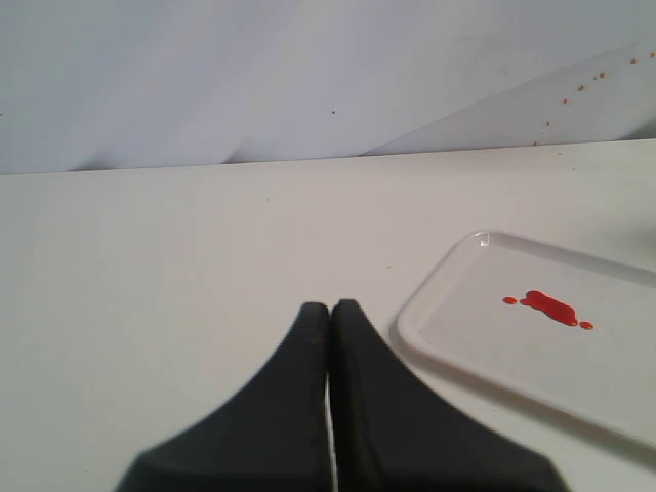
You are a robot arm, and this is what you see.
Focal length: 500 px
**Question:** Is the point at (467, 16) nearer to the camera than the point at (80, 135), or the other way round?
[A] the point at (467, 16)
[B] the point at (80, 135)
**Answer:** A

**Question:** Judging from the image, how far is the point at (178, 378) from the point at (35, 100)?
[A] 0.97 m
[B] 0.53 m
[C] 0.29 m
[D] 0.16 m
**Answer:** B

**Question:** Is the point at (178, 378) less than 0.2 m away from where the picture was taken?
[A] No
[B] Yes
**Answer:** A

